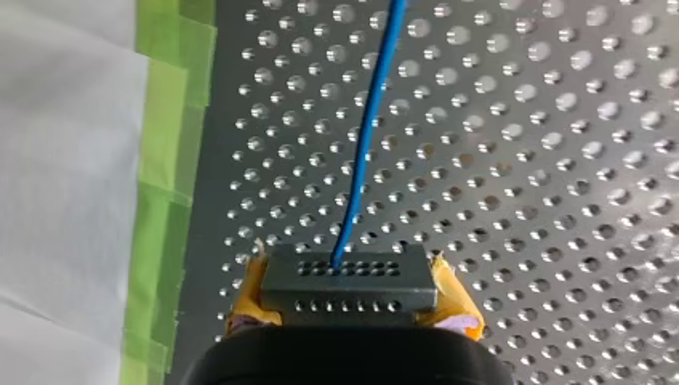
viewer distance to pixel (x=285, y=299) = 0.12 metres
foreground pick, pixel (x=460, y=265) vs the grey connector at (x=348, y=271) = the grey connector at (x=348, y=271)
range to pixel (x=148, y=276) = 0.35 metres
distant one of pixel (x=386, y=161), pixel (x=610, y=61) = pixel (x=386, y=161)
